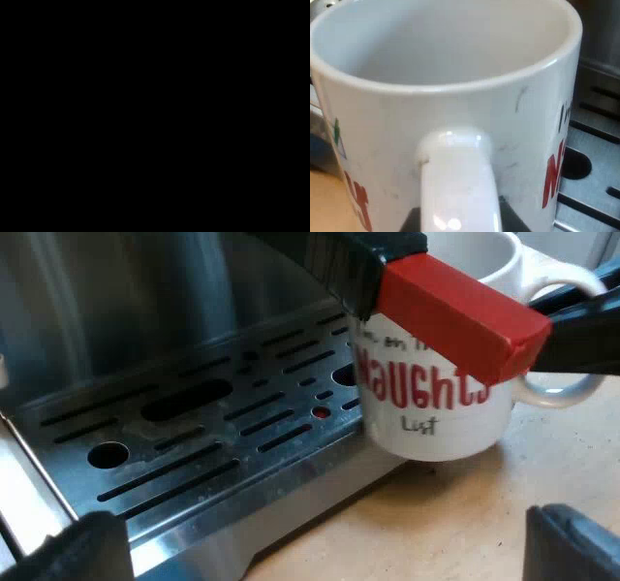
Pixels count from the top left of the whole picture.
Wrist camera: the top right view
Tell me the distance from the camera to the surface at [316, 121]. 9.4in
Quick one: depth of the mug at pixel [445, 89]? 3.9in
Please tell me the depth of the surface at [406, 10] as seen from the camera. 6.4in
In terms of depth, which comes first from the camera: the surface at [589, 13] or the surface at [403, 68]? the surface at [403, 68]
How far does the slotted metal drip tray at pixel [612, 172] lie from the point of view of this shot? 8.5in
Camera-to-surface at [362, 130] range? 4.3in
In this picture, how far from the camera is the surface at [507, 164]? 4.8in
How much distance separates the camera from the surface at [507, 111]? 4.3in
